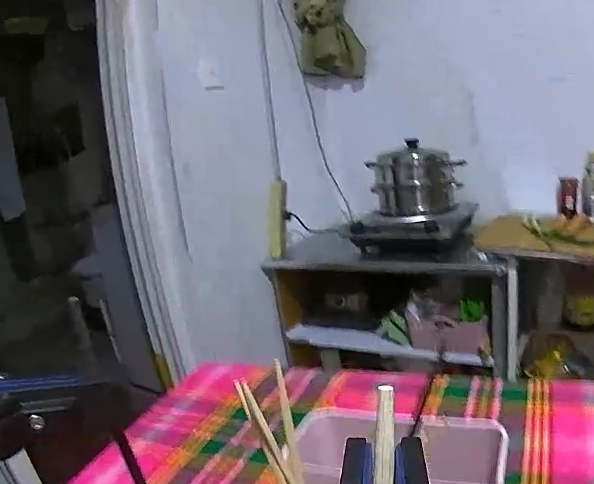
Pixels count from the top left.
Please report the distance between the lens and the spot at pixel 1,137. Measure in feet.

The spot at pixel 1,137 sits about 7.7 feet away.

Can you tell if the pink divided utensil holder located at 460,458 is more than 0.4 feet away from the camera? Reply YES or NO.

YES

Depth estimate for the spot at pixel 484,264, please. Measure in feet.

Its depth is about 3.7 feet.

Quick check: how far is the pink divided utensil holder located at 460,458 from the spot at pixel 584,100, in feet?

About 4.6 feet.

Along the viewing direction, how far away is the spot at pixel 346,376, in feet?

Maybe 2.2 feet.

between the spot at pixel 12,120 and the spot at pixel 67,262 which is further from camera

The spot at pixel 67,262, I'd say.

